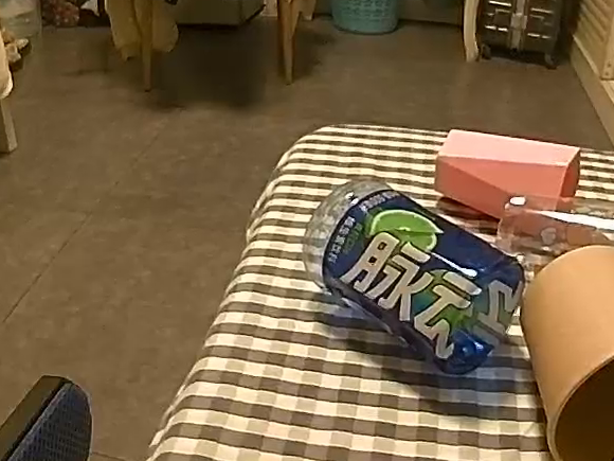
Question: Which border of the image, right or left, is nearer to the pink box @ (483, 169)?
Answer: right

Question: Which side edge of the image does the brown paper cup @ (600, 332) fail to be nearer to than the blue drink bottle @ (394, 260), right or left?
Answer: left

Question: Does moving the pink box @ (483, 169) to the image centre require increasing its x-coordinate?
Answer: no

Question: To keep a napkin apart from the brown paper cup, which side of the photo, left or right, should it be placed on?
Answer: left

